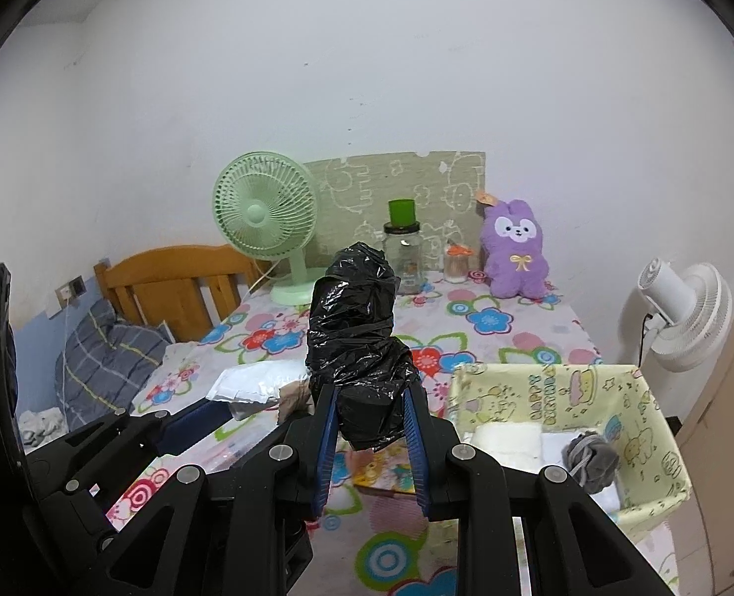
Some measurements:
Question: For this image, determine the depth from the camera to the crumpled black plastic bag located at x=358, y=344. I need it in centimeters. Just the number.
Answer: 13.1

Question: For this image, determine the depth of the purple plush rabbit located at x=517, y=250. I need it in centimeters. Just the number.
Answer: 54.3

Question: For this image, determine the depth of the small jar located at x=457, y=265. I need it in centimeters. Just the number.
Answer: 62.8

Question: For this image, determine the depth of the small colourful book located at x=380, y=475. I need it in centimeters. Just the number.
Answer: 24.2

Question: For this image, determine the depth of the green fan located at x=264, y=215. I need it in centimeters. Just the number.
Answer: 51.1

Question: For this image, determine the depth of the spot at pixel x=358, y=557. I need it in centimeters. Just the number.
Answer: 18.5

